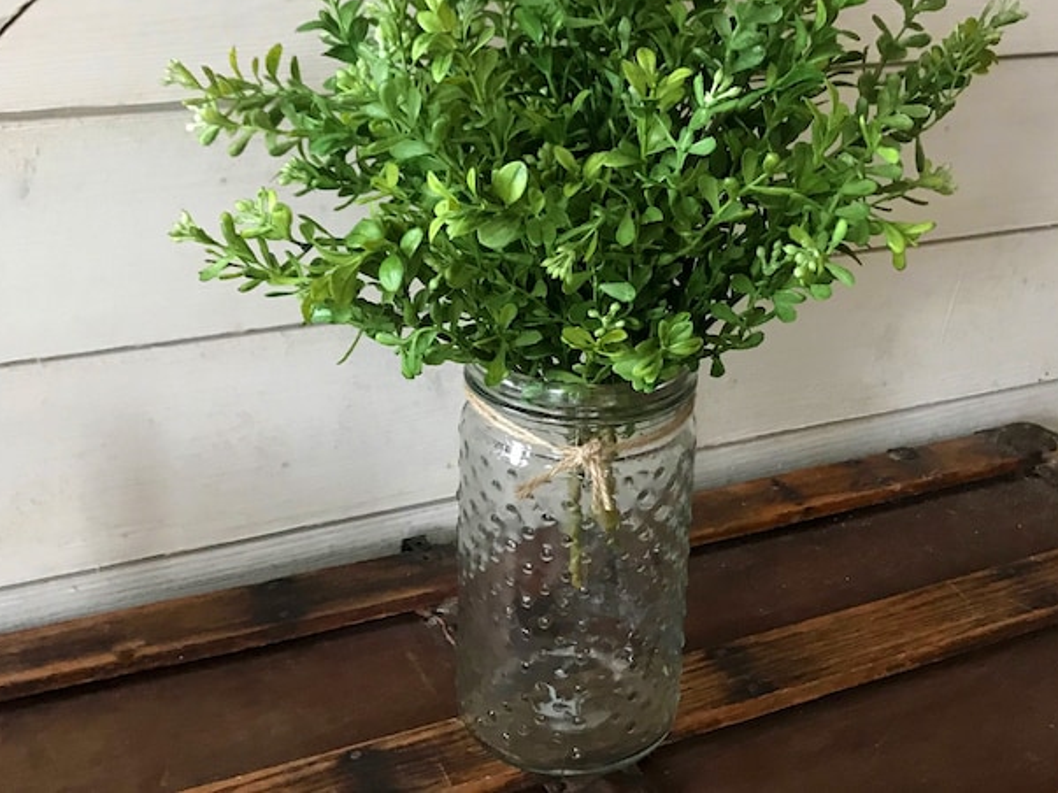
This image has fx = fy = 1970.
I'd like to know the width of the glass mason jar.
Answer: 9.9cm.
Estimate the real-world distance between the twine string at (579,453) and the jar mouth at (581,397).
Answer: 2.5cm.
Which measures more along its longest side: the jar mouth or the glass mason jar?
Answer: The glass mason jar.
